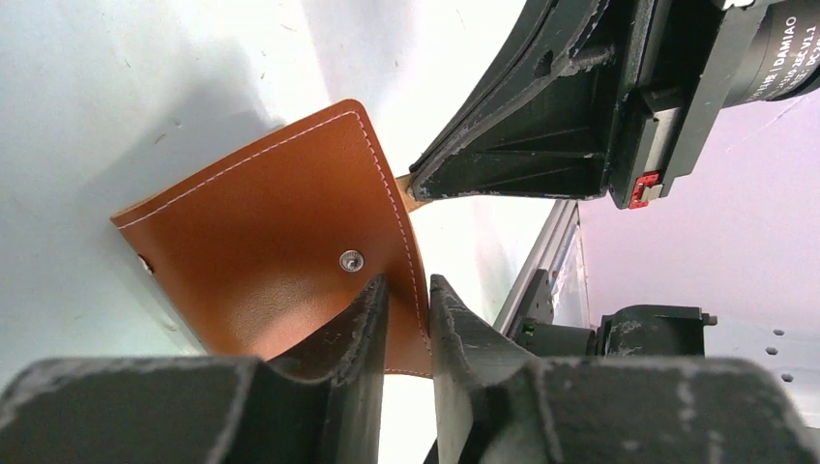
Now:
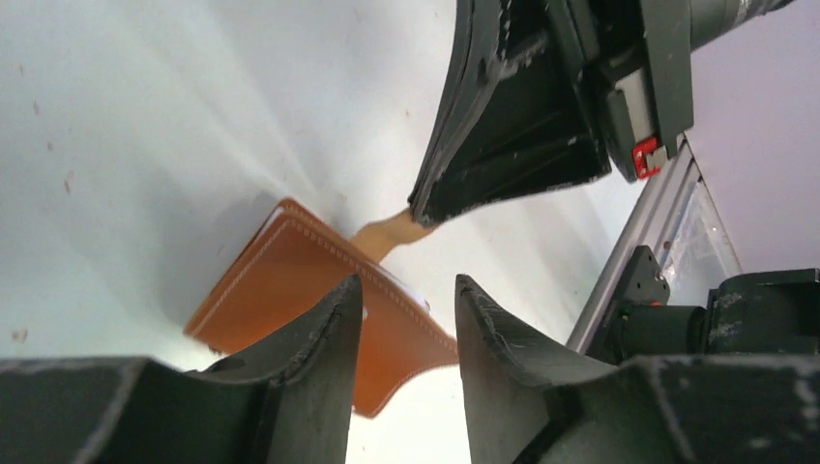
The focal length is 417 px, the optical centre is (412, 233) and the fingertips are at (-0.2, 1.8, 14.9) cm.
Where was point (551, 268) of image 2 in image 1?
[482, 273]
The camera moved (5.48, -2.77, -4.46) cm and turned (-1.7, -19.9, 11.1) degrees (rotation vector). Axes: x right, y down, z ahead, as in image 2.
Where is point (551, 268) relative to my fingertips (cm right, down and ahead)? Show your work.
Same point in image 1: (482, 273)
Lens distortion: small
Without the rotation = (482, 273) rotated by (1.7, 19.9, -11.1) degrees = (652, 234)
Disparity in x = 652 - 551 = 101 px
Pixels from centre = 652 - 412 = 240 px
Depth = (focal length * move right - pixels from centre * move ahead) / disparity = (417 * 5.48 - 240 * (-4.46)) / 101 = (2285.16 - (-1070.4)) / 101 = 3355.56 / 101 = 33.2 cm
Right of the camera = (x - centre x) * depth / focal length = (551 - 412) * 33.2 / 417 = 11.1 cm
Down from the camera = (y - centre y) * depth / focal length = (268 - 233) * 33.2 / 417 = 2.8 cm
From the fingertips = (right, down, depth) - fingertips = (11.1, 2.8, 33.2) - (-0.2, 1.8, 14.9) = (11.3, 1.0, 18.3) cm
Would closing now pinch that exact spot? no
